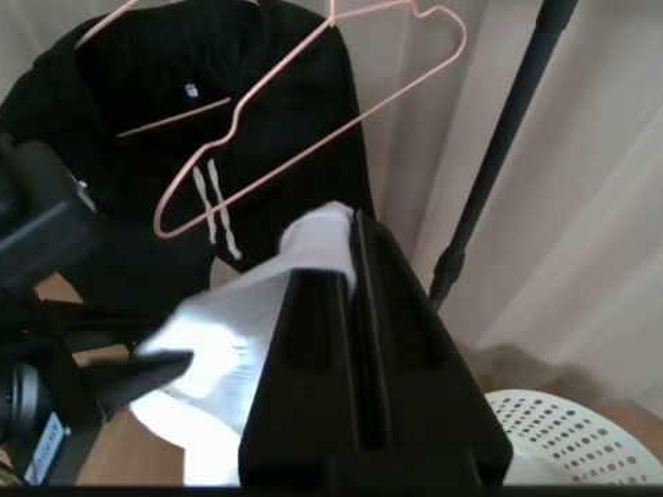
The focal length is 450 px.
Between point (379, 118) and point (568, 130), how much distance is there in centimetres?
29.0

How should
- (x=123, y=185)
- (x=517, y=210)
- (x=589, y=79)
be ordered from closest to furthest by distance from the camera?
(x=123, y=185) → (x=589, y=79) → (x=517, y=210)

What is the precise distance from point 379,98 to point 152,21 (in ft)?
1.24

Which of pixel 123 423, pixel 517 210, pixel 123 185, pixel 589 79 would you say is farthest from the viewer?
pixel 123 423

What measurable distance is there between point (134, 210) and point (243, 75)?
8.03 inches

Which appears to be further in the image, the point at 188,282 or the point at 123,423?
the point at 123,423

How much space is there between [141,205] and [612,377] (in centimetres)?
123.3

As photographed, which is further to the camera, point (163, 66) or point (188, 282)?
point (188, 282)

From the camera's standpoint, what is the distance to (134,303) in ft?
2.27

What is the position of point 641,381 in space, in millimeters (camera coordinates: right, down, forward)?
(787, 339, 1175)

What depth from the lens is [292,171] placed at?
650 millimetres

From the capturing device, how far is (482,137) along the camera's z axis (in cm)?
71.0

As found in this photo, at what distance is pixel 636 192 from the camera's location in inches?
28.44

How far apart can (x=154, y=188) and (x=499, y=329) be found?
941 mm

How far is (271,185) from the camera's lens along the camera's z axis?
65.0 centimetres

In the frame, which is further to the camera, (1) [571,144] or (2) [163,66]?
(1) [571,144]

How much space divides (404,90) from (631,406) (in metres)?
1.21

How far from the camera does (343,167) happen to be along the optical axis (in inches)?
28.34

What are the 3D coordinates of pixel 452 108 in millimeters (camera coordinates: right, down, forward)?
(179, -208, 679)

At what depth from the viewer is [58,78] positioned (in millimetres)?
425

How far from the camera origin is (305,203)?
0.72 metres

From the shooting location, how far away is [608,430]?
1009 mm

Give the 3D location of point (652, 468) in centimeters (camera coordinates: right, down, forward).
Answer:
(66.0, 45.4, 95.2)
